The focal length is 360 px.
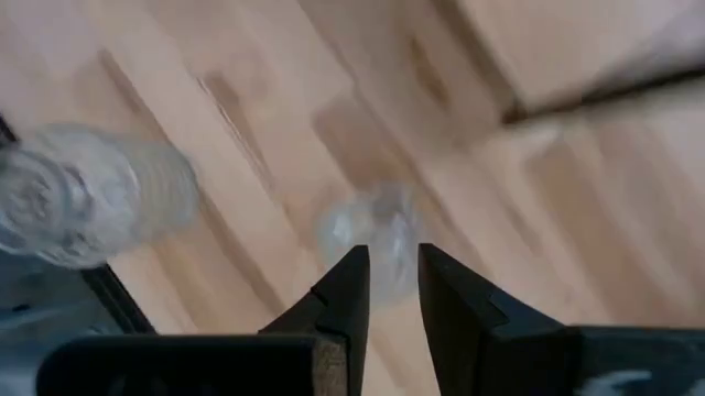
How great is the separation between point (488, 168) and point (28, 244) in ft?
0.81

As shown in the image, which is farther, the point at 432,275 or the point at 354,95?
the point at 354,95

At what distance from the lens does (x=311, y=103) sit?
24.0cm

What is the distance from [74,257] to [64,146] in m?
0.05

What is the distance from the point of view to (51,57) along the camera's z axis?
0.25m

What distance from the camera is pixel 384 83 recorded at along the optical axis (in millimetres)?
235

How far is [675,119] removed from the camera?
0.739 feet

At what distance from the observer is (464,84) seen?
0.23 meters

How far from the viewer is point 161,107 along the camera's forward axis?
0.813 feet

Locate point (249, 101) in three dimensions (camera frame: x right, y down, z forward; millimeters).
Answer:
(-74, -67, 243)

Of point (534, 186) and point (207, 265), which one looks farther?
point (207, 265)

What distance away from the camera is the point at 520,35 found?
0.18m

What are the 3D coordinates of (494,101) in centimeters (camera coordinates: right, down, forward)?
(8.8, -6.4, 23.2)

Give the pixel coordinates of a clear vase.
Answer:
(369, 238)

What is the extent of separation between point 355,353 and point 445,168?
0.18 meters

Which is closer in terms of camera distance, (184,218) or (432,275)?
(432,275)

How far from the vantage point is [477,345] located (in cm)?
6.2

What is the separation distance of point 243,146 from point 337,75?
80 mm
